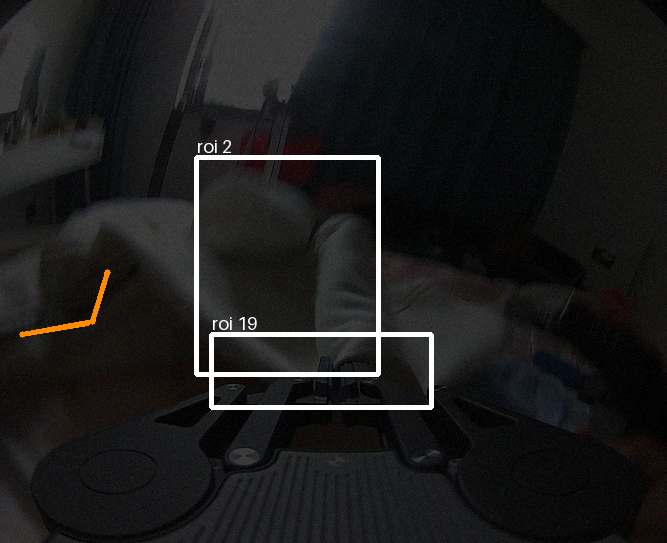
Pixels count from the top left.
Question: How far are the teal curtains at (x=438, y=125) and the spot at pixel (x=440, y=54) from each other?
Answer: 0.40 meters

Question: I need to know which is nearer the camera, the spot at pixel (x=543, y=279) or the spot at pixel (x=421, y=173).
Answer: the spot at pixel (x=543, y=279)

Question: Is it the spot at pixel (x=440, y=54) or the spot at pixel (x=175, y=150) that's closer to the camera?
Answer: the spot at pixel (x=440, y=54)

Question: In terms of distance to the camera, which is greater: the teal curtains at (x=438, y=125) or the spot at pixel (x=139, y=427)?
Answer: the teal curtains at (x=438, y=125)

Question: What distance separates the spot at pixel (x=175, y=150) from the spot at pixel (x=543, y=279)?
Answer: 2.01 meters

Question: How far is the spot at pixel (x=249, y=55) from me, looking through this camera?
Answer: 1.33 meters

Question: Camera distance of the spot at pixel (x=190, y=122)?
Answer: 1.38 meters

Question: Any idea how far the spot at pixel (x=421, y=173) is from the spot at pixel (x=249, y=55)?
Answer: 1.19 meters

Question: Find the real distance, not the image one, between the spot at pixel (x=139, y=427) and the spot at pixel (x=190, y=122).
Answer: 1.80 meters

